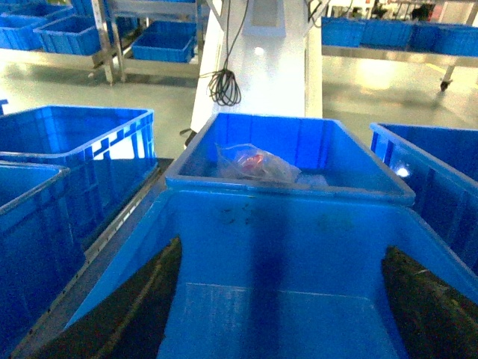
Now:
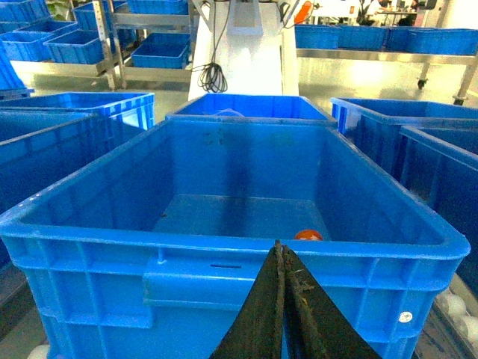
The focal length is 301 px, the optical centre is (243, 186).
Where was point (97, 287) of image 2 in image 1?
out of view
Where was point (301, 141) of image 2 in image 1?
[363, 224]
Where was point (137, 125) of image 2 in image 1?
[131, 155]
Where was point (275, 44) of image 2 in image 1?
[300, 48]
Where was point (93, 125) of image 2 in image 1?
[64, 186]
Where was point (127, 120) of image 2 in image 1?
[117, 153]
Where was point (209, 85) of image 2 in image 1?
[219, 95]
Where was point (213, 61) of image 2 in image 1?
[225, 67]
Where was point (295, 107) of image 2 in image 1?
[326, 134]
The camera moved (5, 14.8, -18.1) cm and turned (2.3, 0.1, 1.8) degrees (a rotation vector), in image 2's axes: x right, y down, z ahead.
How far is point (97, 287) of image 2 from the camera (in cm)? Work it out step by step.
In image 1: out of view, so can't triangulate
Depth ≈ 20.8 cm
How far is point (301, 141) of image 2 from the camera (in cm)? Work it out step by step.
In image 1: (363, 224)
Lens distortion: small
Corrected for the turn = (363, 224) rotated by (-2.3, -0.1, -1.8) degrees = (364, 233)
Parallax in y = 233 - 141 = 92 px
Pixels from centre = 233 - 186 = 47 px
Depth = (focal length * move down - pixels from centre * move ahead) / parallax = (301 * 14.8 - 47 * (-18.1)) / 92 = (4454.8 - (-850.7)) / 92 = 5305.5 / 92 = 57.7 cm
